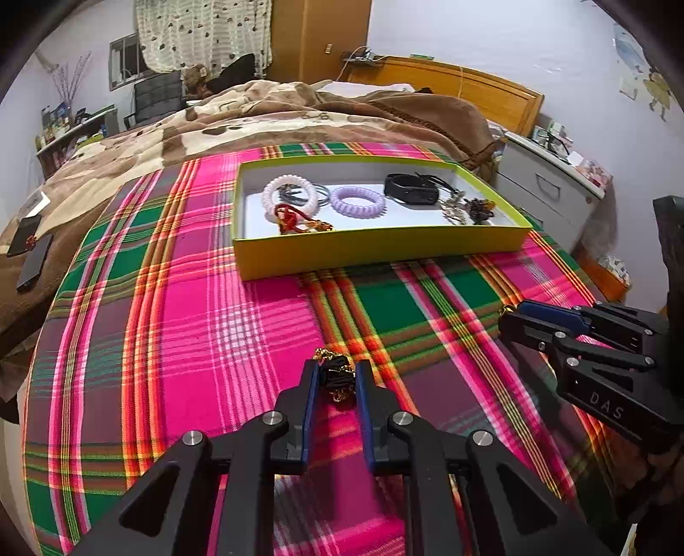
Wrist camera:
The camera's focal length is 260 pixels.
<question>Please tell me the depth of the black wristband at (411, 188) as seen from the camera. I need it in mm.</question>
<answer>246 mm</answer>
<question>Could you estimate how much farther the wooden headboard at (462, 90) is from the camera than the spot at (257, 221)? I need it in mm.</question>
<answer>737 mm</answer>
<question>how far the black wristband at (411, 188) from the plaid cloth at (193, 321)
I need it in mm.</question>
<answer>231 mm</answer>
